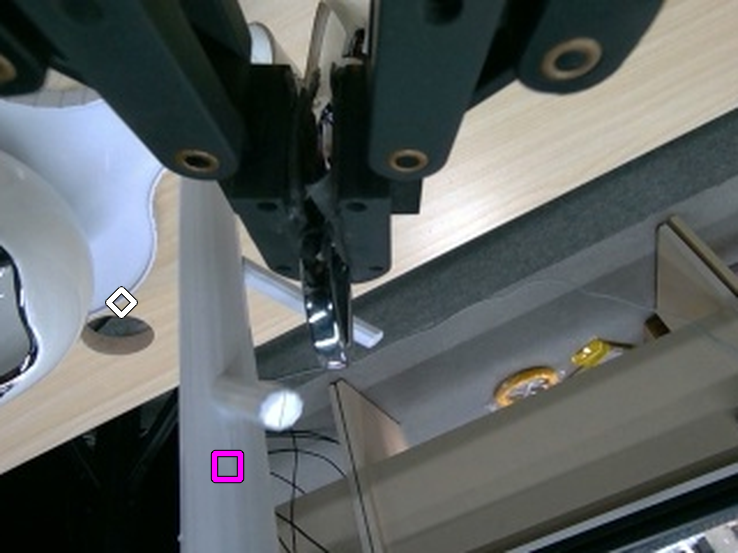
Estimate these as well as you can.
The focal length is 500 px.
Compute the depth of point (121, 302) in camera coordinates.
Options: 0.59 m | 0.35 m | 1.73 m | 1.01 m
0.35 m
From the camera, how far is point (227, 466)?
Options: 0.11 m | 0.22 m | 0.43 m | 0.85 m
0.11 m
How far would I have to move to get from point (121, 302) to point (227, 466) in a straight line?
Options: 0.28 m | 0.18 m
0.28 m
